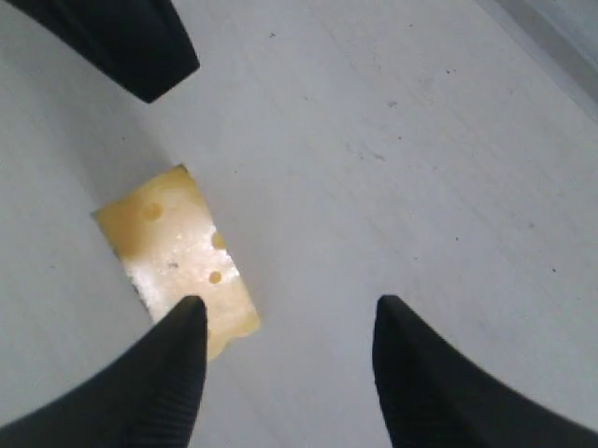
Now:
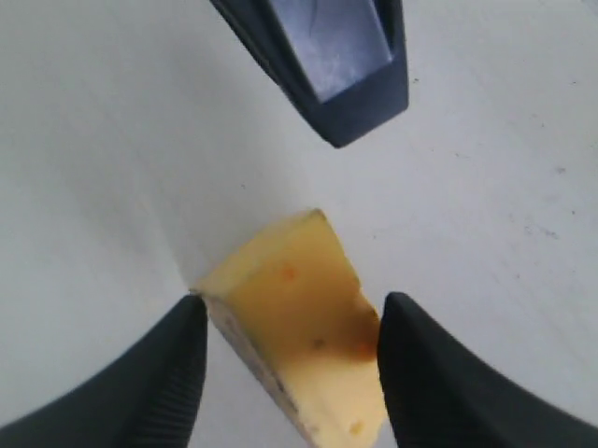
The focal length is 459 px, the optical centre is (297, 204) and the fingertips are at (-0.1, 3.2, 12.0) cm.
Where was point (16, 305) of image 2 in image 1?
out of view
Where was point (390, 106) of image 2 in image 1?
[182, 67]
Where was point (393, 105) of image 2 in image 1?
[185, 66]
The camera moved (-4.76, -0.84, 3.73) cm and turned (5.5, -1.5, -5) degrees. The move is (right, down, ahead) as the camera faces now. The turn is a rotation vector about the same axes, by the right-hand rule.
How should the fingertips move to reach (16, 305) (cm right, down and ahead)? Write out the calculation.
In image 1: out of view, so can't triangulate
Estimated depth: about 13.9 cm
Right of the camera = (x - centre x) * depth / focal length = (16 - 297) * 13.9 / 459 = -8.5 cm
Down from the camera = (y - centre y) * depth / focal length = (305 - 204) * 13.9 / 459 = 3.1 cm
Offset = (right, down, depth) - fingertips = (-8.5, 3.1, 13.9) - (-0.1, 3.2, 12.0) = (-8.4, -0.1, 1.9) cm
If I closed now, would that point be between the fingertips? no
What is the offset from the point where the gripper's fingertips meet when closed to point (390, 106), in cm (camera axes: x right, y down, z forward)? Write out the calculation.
In image 1: (182, 67)
Lens distortion: small
With the camera's turn undone = (182, 67) rotated by (-5.5, 1.5, 5) degrees = (207, 106)
Shift in x = 207 - 390 = -183 px
Pixels from centre = 207 - 297 = -90 px
Depth = (focal length * move right - pixels from centre * move ahead) / shift = (459 * (-4.76) - (-90) * 3.73) / (-183) = (-2184.84 - (-335.7)) / (-183) = -1849.14 / (-183) = 10.1 cm
Right of the camera = (x - centre x) * depth / focal length = (390 - 297) * 10.1 / 459 = 2.0 cm
Down from the camera = (y - centre y) * depth / focal length = (106 - 204) * 10.1 / 459 = -2.2 cm
Offset = (right, down, depth) - fingertips = (2.0, -2.2, 10.1) - (-0.1, 3.2, 12.0) = (2.1, -5.4, -1.9) cm
If I closed now, would that point be between the fingertips? no
